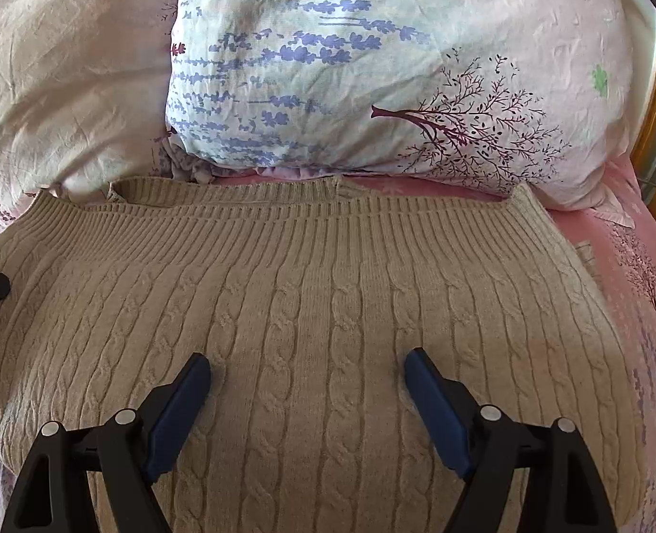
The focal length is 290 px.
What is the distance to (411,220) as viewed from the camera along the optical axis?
0.17 metres

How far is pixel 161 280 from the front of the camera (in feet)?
0.48

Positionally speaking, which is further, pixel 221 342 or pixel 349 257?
pixel 349 257

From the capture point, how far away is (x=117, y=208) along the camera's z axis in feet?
0.60

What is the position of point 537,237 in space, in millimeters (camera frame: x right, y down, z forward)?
(133, -20, 152)

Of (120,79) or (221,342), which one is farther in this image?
(120,79)

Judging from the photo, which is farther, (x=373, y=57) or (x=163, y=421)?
(x=373, y=57)

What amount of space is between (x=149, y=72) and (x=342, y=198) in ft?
0.59

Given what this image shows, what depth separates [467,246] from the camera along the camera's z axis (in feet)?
0.50

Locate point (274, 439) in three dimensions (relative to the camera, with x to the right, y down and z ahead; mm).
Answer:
(-19, 64, 94)

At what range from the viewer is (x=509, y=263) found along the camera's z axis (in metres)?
0.14

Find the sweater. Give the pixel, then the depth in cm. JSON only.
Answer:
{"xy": [309, 302], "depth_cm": 13.5}

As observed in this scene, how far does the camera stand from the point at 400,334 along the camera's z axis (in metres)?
0.12

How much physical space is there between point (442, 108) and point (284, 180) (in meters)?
0.13

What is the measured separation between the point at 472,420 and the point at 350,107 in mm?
161

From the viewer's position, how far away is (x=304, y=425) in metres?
0.10

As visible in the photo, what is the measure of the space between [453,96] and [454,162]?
0.150ft

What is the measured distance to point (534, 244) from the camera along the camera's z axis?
0.493ft
